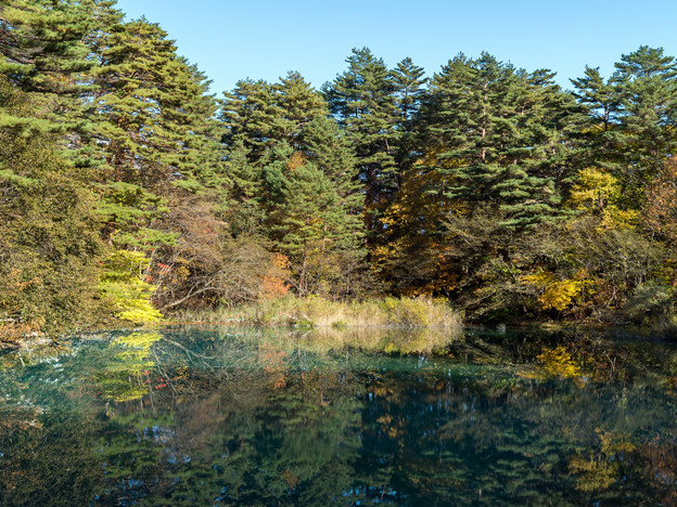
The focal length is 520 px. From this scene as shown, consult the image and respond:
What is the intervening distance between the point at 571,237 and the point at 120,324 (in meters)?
21.9

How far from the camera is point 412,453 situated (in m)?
6.69

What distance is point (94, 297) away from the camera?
16339mm

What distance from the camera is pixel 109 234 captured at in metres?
23.8

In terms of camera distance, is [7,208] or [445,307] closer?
[7,208]

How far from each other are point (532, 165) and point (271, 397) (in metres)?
22.4

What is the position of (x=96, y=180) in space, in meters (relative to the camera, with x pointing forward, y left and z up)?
(23.62, 11.20, 3.38)

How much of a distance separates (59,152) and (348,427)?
42.5 ft

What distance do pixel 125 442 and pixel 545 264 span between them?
26158 mm

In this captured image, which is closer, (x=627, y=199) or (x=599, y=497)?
(x=599, y=497)

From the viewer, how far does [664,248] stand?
926 inches

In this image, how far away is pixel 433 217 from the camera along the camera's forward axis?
111 feet

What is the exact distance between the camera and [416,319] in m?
27.1

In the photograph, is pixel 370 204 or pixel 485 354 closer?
pixel 485 354

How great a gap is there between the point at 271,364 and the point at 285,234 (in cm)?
2081

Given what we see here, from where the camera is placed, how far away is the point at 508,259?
2942 centimetres

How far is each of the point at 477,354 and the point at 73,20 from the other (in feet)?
47.8

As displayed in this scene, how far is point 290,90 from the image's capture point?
42.0 metres

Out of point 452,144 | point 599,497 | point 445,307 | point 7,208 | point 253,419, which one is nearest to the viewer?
point 599,497

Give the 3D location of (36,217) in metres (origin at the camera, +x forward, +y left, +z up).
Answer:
(12.77, 7.57, 0.91)

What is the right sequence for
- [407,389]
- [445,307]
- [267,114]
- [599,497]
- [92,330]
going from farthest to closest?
[267,114] → [445,307] → [92,330] → [407,389] → [599,497]

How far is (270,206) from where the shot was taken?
35432 mm

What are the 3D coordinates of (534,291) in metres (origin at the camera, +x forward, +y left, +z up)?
(26.95, -10.11, -1.99)
